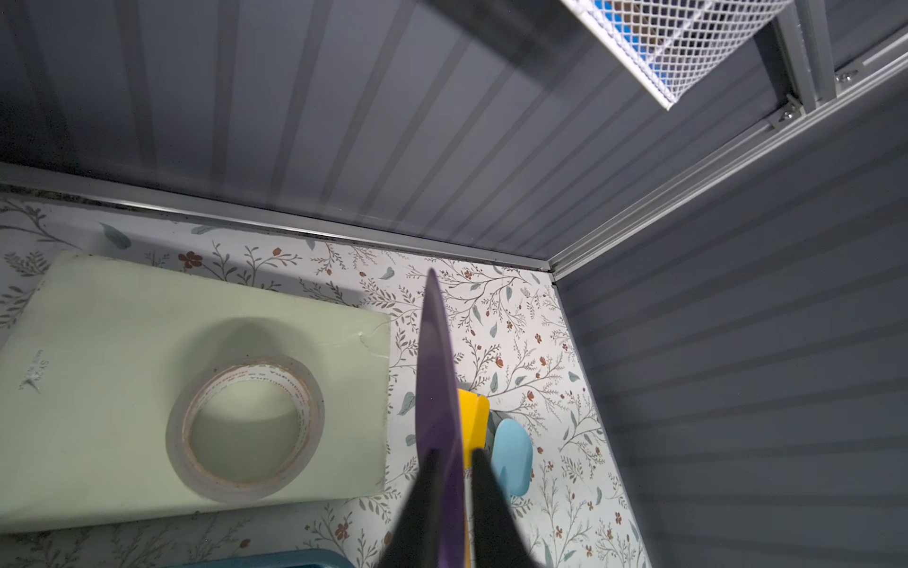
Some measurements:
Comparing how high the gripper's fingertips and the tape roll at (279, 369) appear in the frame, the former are lower.
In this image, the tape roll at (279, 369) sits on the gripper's left.
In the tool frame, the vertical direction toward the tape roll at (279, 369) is down.
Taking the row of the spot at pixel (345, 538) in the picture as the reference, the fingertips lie above it.
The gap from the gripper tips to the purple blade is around 1.0cm.
